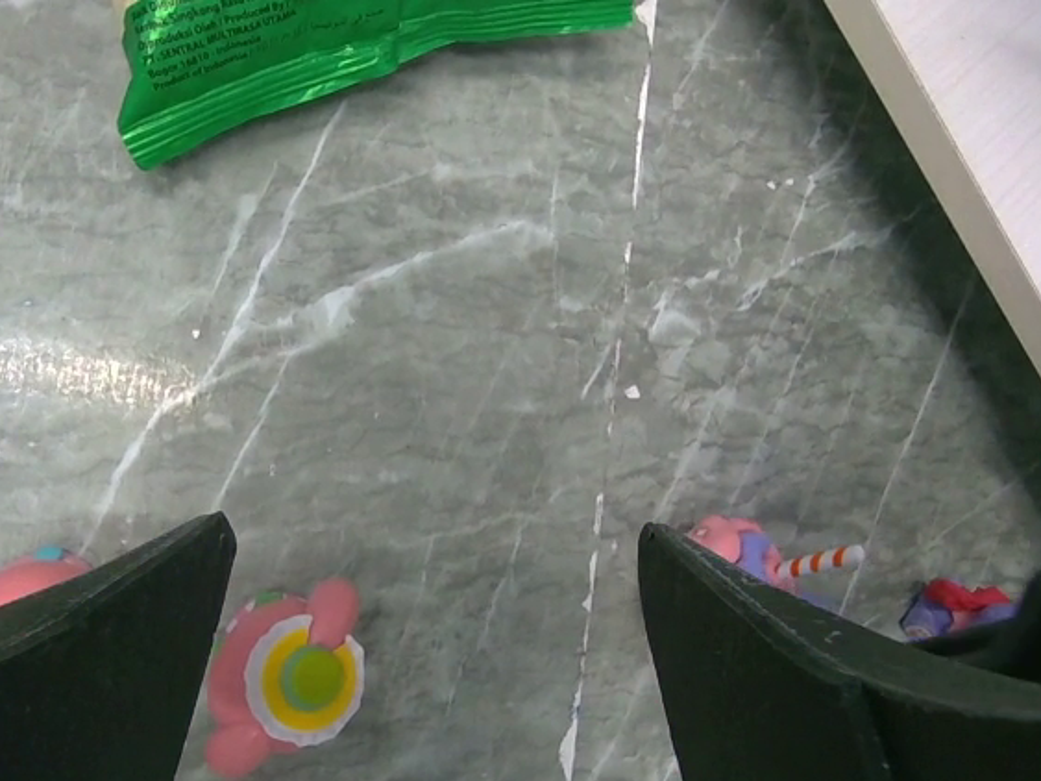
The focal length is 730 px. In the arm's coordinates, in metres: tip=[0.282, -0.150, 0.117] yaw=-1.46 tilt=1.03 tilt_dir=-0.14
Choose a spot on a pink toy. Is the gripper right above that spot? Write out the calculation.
Pink toy: pixel (52, 565)
Spot straight below the gripper: (327, 527)
Offset right in the picture ~ -0.079 m
Offset up in the picture ~ -0.010 m
Picture right, in the arm's axes = (cos(yaw), sin(yaw)) = (cos(-1.46), sin(-1.46)) = (0.111, -0.994)
Picture up, in the arm's axes = (-sin(yaw), cos(yaw)) = (0.994, 0.111)
Move = offset right * picture right + offset up * picture up = -0.079 * (0.111, -0.994) + (-0.010) * (0.994, 0.111) = (-0.019, 0.077) m
Goal = tip + move = (0.282, -0.150) + (-0.019, 0.077) = (0.263, -0.073) m
Length of the move = sqrt((-0.019)**2 + 0.077**2) = 0.079 m
Lined up (within 0.02 m)? 0.079 >= 0.02, so no
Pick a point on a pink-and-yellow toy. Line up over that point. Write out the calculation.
Pink-and-yellow toy: pixel (287, 665)
Spot straight below the gripper: (327, 527)
Offset right in the picture ~ -0.020 m
Offset up in the picture ~ -0.035 m
Picture right, in the arm's axes = (cos(yaw), sin(yaw)) = (cos(-1.46), sin(-1.46)) = (0.111, -0.994)
Picture up, in the arm's axes = (-sin(yaw), cos(yaw)) = (0.994, 0.111)
Move = offset right * picture right + offset up * picture up = -0.020 * (0.111, -0.994) + (-0.035) * (0.994, 0.111) = (-0.037, 0.016) m
Goal = tip + move = (0.282, -0.150) + (-0.037, 0.016) = (0.245, -0.134) m
Length of the move = sqrt((-0.037)**2 + 0.016**2) = 0.040 m
Lined up already (within 0.02 m)? 0.040 >= 0.02, so no
